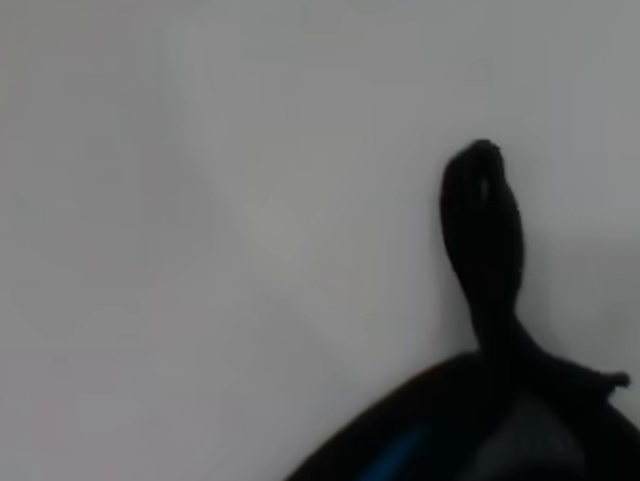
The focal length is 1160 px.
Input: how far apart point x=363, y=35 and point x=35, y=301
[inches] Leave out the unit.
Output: 3.4
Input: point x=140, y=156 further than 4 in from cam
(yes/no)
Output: Yes
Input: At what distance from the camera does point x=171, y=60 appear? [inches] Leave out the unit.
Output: 9.1
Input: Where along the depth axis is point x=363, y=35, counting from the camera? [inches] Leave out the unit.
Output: 9.4
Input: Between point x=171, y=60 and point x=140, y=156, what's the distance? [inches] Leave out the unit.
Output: 0.8
